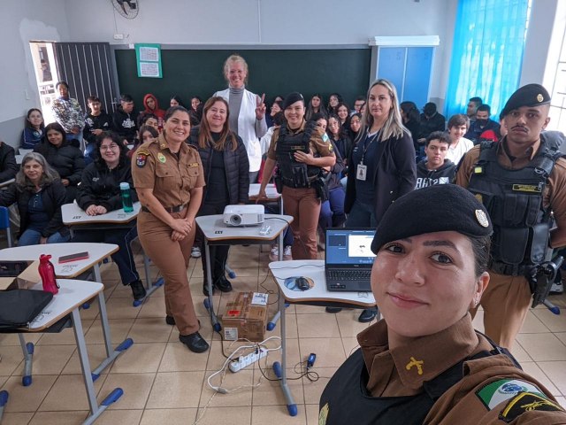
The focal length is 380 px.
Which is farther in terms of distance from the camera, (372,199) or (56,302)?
(372,199)

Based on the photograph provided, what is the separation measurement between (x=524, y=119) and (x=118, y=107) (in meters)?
7.58

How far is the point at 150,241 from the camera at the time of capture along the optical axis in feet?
8.93

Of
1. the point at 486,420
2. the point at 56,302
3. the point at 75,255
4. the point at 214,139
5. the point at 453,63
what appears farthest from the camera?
the point at 453,63

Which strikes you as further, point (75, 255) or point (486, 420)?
point (75, 255)

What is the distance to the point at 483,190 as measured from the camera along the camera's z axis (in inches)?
78.7

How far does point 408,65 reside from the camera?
25.2 ft

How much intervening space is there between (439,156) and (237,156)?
1.86m

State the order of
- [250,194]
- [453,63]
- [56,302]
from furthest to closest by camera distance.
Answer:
1. [453,63]
2. [250,194]
3. [56,302]

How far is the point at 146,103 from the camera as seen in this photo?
7.71 metres

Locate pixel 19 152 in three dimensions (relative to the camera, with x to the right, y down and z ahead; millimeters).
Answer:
(-4115, -931, 5945)

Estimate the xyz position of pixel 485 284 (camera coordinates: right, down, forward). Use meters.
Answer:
(0.42, 0.15, 0.80)

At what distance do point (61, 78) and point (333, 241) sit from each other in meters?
7.84

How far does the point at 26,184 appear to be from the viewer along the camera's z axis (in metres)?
3.81

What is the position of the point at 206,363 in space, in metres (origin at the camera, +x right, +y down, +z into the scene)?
(-0.56, 1.11, 2.80)

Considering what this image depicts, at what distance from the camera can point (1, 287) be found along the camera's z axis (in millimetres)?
2117

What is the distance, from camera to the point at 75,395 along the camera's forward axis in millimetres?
2529

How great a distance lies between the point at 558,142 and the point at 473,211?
1714mm

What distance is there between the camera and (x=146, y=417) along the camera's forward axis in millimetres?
2346

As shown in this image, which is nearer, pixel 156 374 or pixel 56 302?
pixel 56 302

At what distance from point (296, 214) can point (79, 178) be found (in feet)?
9.76

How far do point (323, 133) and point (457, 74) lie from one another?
528cm

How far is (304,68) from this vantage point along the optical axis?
8.05 meters
